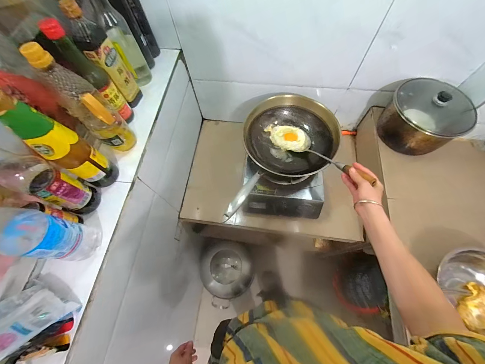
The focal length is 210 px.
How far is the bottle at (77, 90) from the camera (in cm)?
43.4
